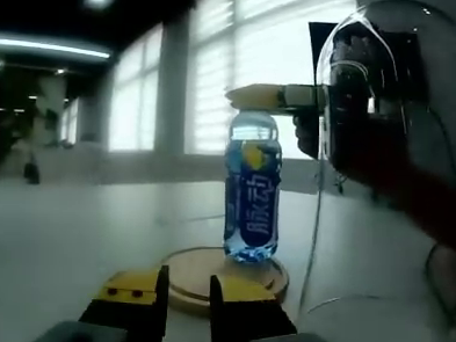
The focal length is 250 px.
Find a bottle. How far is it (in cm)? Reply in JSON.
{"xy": [254, 150], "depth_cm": 26.8}
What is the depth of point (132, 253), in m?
0.355
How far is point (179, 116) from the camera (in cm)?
256.3
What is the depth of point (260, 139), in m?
0.267
